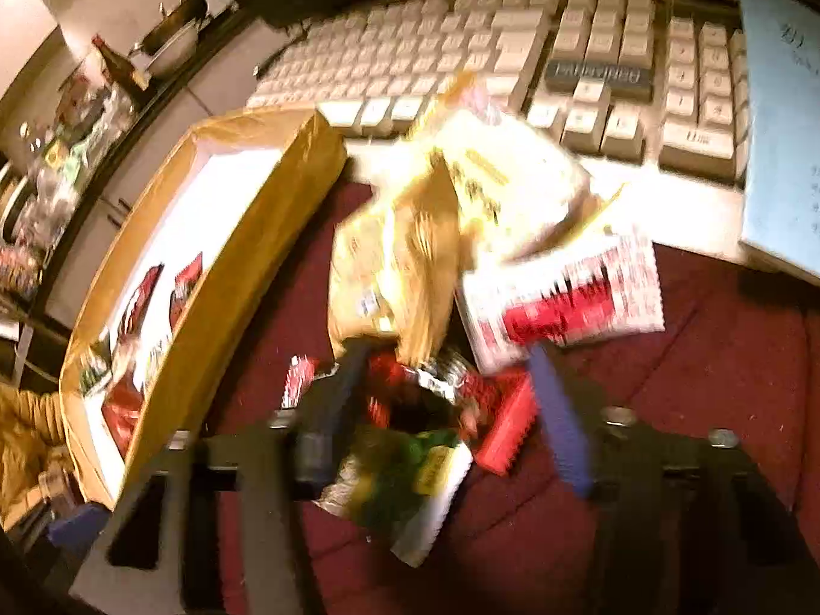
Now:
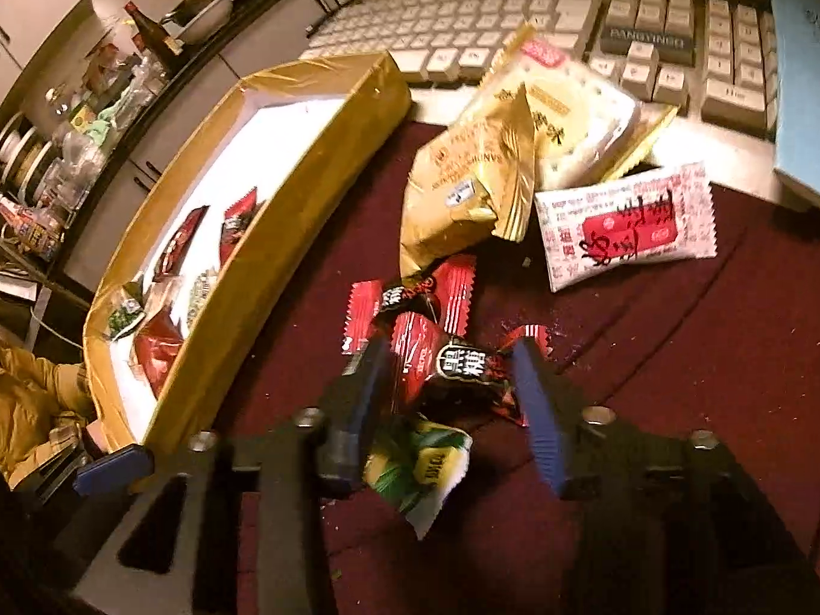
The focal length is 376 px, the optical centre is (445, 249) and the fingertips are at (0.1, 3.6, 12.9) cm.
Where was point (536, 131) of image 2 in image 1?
[468, 208]
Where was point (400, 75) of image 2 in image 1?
[333, 131]
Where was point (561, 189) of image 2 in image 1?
[493, 272]
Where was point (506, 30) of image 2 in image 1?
[442, 73]
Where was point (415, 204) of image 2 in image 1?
[335, 293]
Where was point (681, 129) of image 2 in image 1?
[634, 186]
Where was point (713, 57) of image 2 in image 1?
[674, 92]
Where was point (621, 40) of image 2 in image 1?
[568, 77]
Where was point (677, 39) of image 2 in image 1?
[633, 71]
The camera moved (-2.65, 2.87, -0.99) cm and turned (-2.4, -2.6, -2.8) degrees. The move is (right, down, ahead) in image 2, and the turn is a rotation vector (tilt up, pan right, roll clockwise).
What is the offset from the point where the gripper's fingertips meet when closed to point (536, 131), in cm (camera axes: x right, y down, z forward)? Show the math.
In image 1: (468, 208)
Lens distortion: too large to triangulate
Depth ~ 15.1 cm
Right of the camera ~ 3.9 cm
Down from the camera ~ -5.0 cm
Offset = (right, down, depth) - fingertips = (3.9, -5.0, 15.1) - (0.1, 3.6, 12.9) = (3.8, -8.6, 2.2) cm
Is that point where the fingertips would close? no
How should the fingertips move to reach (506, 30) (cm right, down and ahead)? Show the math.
In image 1: (442, 73)
Lens distortion: too large to triangulate
Depth ~ 20.9 cm
Right of the camera ~ 3.9 cm
Down from the camera ~ -14.0 cm
Offset = (right, down, depth) - fingertips = (3.9, -14.0, 20.9) - (0.1, 3.6, 12.9) = (3.8, -17.6, 8.0) cm
Is that point where the fingertips would close? no
